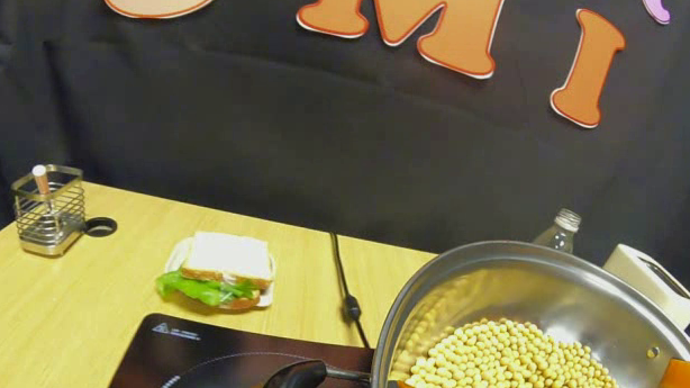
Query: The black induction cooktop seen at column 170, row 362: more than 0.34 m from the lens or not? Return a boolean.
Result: False
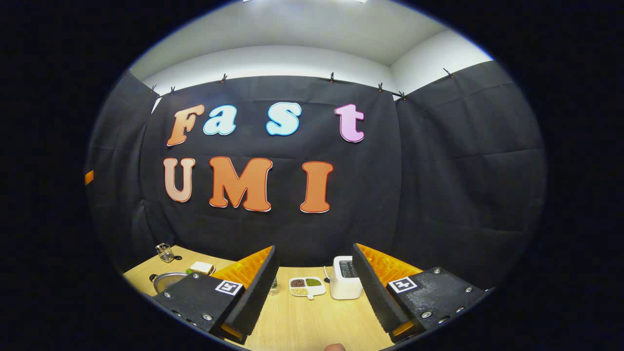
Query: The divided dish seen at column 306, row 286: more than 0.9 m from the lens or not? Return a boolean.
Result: False
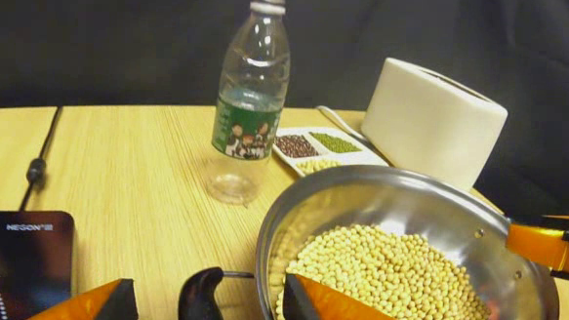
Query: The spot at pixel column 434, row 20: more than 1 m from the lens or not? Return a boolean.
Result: False
